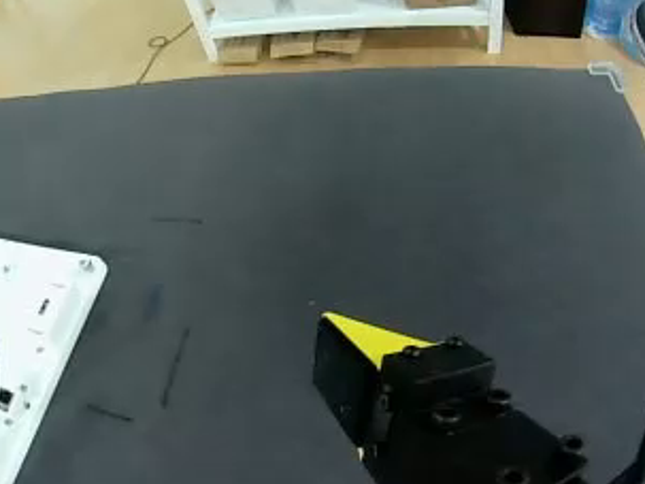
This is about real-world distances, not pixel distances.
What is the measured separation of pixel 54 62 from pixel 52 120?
5.759 feet

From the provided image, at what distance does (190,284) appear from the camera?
0.317 meters

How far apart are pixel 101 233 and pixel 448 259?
0.913 ft

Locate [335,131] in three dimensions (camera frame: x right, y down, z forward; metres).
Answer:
(0.013, -0.093, 0.381)

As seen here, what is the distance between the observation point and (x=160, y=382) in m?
0.278

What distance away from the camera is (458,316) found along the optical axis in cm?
28.4

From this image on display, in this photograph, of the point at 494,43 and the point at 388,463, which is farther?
the point at 494,43

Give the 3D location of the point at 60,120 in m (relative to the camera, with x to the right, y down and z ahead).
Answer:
(-0.300, -0.139, 0.446)

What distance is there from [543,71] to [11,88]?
222.0 cm

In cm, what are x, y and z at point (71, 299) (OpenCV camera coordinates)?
(-17.7, 4.7, 28.9)

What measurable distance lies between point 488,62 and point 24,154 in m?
1.428

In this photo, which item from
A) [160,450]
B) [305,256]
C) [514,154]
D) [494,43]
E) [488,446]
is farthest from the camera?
[494,43]

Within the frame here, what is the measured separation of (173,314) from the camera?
0.305 metres

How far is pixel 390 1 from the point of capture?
4.638 ft

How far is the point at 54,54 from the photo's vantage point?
5.891ft

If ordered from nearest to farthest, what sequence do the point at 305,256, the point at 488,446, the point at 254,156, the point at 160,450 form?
the point at 488,446
the point at 160,450
the point at 305,256
the point at 254,156

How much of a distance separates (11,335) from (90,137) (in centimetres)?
23.1

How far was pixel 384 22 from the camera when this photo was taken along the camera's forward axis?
1406 mm

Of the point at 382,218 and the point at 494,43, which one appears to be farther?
the point at 494,43

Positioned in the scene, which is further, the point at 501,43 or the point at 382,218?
the point at 501,43

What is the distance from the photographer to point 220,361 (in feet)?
0.932

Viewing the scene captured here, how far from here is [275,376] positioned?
0.277m

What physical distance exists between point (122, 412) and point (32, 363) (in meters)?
0.087
